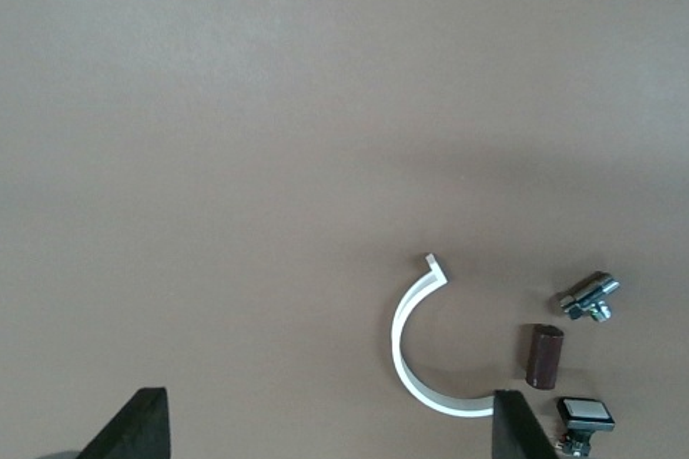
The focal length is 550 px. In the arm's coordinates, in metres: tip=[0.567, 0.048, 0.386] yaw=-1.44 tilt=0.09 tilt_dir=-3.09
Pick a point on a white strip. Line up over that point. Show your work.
White strip: pixel (432, 281)
Going straight down, the gripper lands at: (357, 205)
Error right in the picture ≈ 0.073 m
Error up in the picture ≈ -0.074 m
Picture right, in the arm's axes = (cos(yaw), sin(yaw)) = (cos(-1.44), sin(-1.44)) = (0.130, -0.991)
Picture up, in the arm's axes = (-sin(yaw), cos(yaw)) = (0.991, 0.130)
Move = error right × picture right + error up × picture up = 0.073 × (0.130, -0.991) + (-0.074) × (0.991, 0.130) = (-0.064, -0.082) m
New position = tip + move = (0.567, 0.048) + (-0.064, -0.082) = (0.503, -0.034) m
Distance to move = √((-0.064)² + (-0.082)²) = 0.104 m
Already lined up (within 0.02 m)? 0.104 ≥ 0.02, so no
